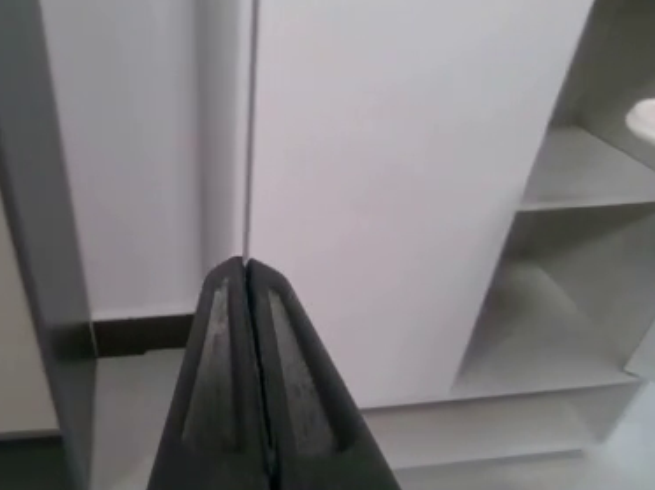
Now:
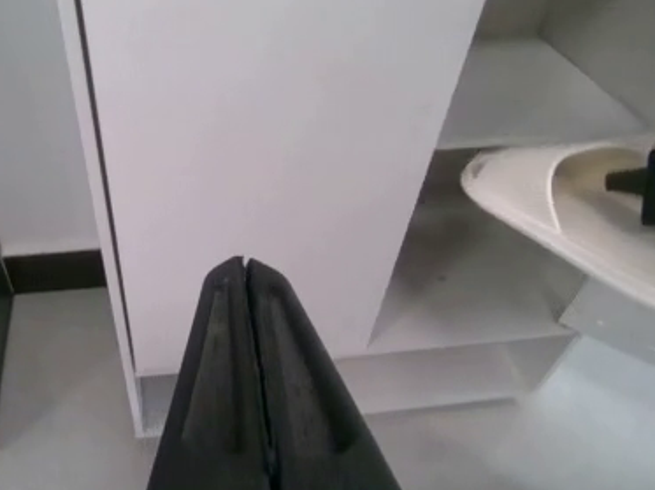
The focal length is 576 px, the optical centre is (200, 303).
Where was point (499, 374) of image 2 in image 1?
[567, 427]
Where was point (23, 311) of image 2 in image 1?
[106, 373]
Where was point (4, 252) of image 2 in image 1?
[94, 316]
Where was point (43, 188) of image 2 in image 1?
[138, 258]
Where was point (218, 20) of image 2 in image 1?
[355, 99]
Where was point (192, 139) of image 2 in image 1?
[321, 195]
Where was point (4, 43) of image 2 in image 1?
[124, 132]
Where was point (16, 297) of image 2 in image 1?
[99, 360]
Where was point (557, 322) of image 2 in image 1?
[622, 370]
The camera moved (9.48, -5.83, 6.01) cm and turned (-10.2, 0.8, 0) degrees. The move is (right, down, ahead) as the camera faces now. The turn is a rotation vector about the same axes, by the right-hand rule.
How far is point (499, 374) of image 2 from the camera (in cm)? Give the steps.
In image 1: (567, 427)
Lens distortion: small
Without the rotation = (567, 427) rotated by (10.2, -0.8, 0) degrees = (548, 322)
Shift in y = 322 - 374 = -52 px
Pixels from centre = 322 - 303 = 19 px
Depth = (focal length * move down - pixels from centre * move ahead) / shift = (576 * (-5.83) - 19 * 6.01) / (-52) = (-3358.08 - 114.19) / (-52) = -3472.27 / (-52) = 66.8 cm
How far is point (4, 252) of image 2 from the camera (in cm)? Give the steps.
In image 1: (94, 316)
Lens distortion: small
Without the rotation = (94, 316) rotated by (10.2, -0.8, 0) degrees = (84, 213)
Shift in x = 84 - 4 = 80 px
Pixels from centre = 84 - 200 = -116 px
Depth = (focal length * move right - pixels from centre * move ahead) / shift = (576 * 9.48 - (-116) * 6.01) / 80 = (5460.48 - (-697.16)) / 80 = 6157.64 / 80 = 77.0 cm
